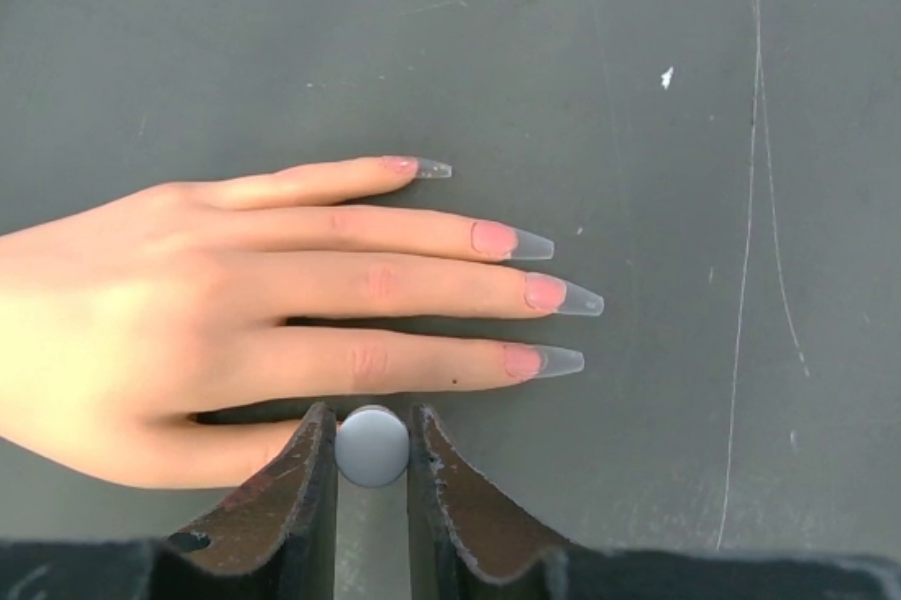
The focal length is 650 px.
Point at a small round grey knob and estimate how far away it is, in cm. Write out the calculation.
Location: (373, 446)
Endpoints: (372, 405), (372, 487)
Span in pixels = 487 - 405 = 82 px
Physical span ≈ 1.6 cm
Depth = focal length × physical span / span in pixels = 650 × 1.6 / 82 = 12.7 cm
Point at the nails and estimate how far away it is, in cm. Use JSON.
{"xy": [509, 243], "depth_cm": 17.7}
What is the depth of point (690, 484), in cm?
16.8
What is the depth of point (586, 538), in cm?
17.0
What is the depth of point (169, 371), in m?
0.161
